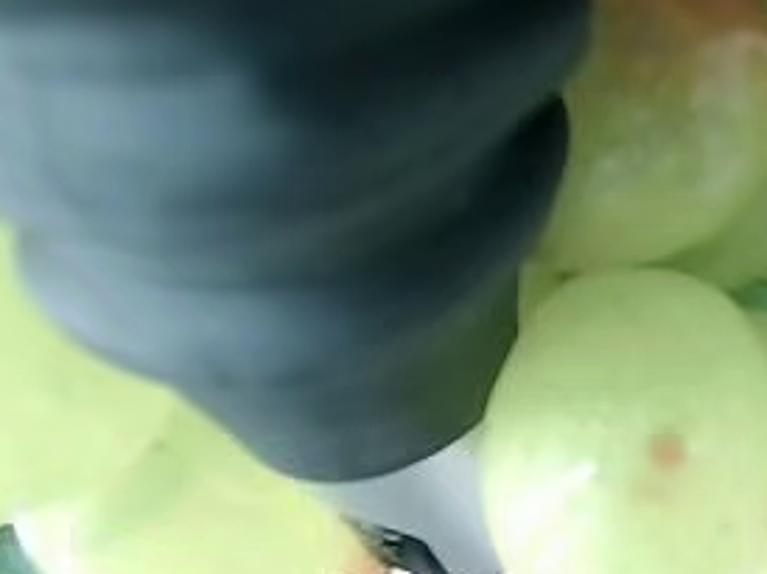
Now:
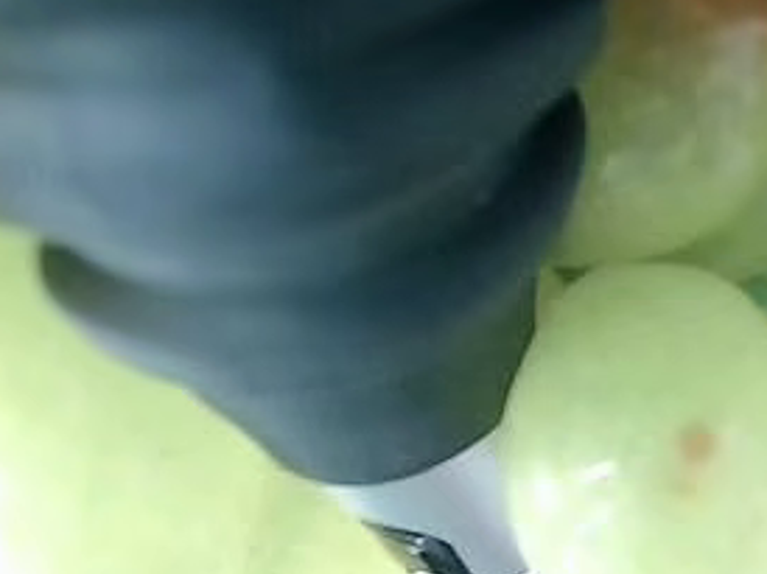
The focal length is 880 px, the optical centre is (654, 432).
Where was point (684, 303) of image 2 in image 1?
moved
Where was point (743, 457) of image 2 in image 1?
moved
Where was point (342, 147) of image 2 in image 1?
on the gripper
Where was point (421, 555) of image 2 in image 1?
on the gripper
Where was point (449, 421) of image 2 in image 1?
on the gripper
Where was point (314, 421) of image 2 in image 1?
on the gripper
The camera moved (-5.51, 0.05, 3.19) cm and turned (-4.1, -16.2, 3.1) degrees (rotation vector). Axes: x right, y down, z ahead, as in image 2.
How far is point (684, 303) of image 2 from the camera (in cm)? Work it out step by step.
In image 1: it moved, so can't triangulate
Estimated depth ≈ 7.3 cm
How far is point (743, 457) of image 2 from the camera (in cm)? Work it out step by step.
In image 1: it moved, so can't triangulate
Estimated depth ≈ 7.0 cm
